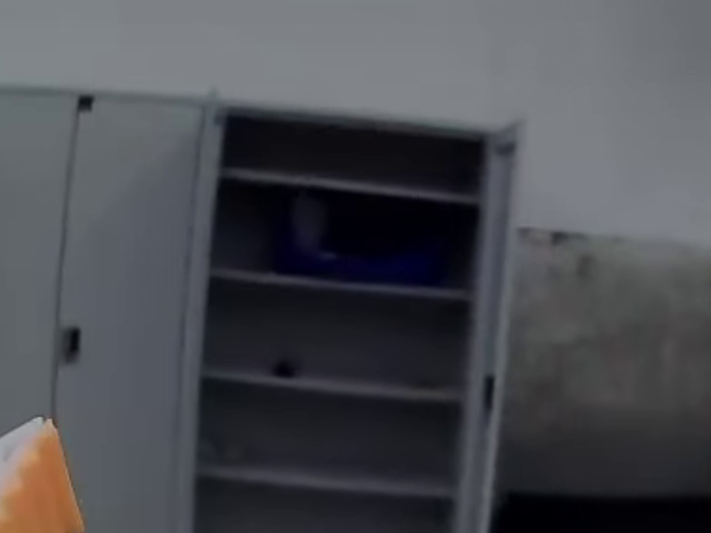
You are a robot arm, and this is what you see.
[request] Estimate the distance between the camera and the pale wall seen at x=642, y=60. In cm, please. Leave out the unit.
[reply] 388
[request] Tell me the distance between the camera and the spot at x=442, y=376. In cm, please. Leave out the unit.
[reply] 374
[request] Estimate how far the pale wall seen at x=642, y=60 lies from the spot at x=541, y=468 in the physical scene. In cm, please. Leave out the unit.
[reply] 166
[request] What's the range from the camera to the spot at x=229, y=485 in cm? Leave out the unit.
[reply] 360
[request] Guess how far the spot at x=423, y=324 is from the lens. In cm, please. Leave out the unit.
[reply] 373
